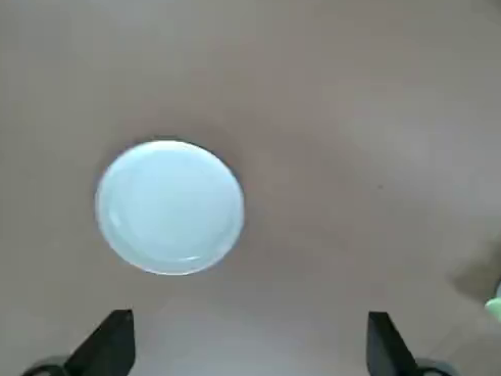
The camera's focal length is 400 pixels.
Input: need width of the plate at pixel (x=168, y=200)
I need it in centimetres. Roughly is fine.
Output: about 19 centimetres
